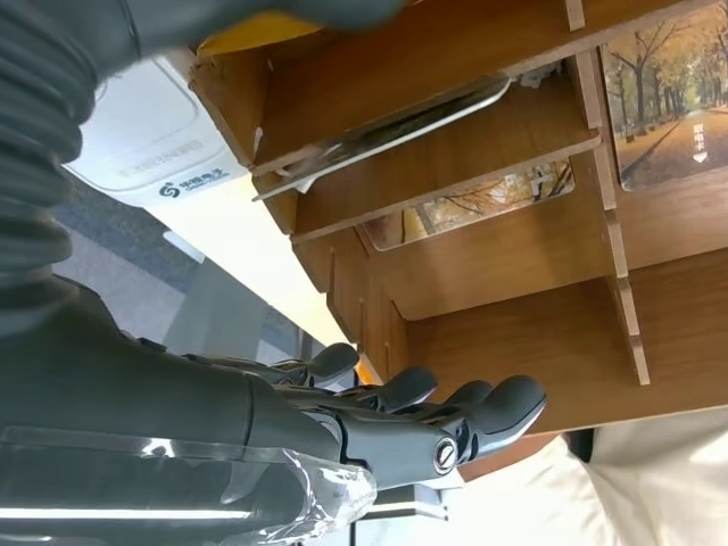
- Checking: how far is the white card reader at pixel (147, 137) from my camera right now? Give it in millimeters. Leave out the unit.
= 210
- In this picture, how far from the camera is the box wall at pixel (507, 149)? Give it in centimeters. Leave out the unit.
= 14.2
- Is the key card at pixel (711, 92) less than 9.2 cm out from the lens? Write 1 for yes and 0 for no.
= 0
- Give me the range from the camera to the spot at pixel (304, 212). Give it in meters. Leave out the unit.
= 0.169
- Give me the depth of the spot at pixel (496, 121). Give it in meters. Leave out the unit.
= 0.149
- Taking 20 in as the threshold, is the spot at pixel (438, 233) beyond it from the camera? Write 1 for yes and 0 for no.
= 0
